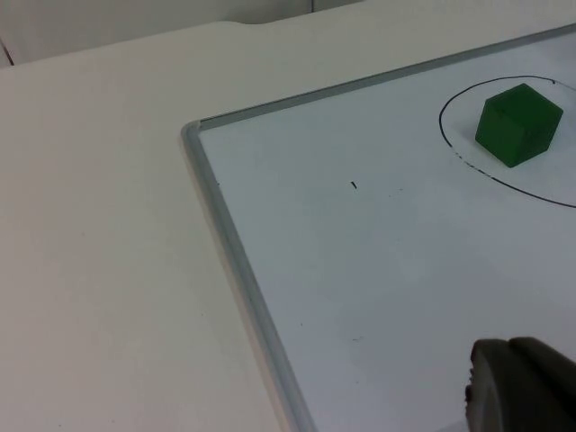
I'm trying to tell which is farther from the camera, the spot at pixel column 145, row 262 or the spot at pixel column 38, row 62. Return JSON. Answer: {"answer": "spot at pixel column 38, row 62"}
When you look at this picture and think about how far things are from the camera, which would you say is nearer, the spot at pixel column 342, row 264 or the spot at pixel column 421, row 378? Return JSON. Answer: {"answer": "spot at pixel column 421, row 378"}
What's the range from the camera to the spot at pixel column 48, row 311 in mm? Return JSON. Answer: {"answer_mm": 446}
Which one is more in the foreground, the spot at pixel column 384, row 372 or the spot at pixel column 529, row 383? Return JSON. Answer: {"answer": "spot at pixel column 529, row 383"}
How far apart, point to point, are the spot at pixel column 38, row 62 and the spot at pixel column 48, row 311 in mm? Return JSON. Answer: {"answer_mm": 376}
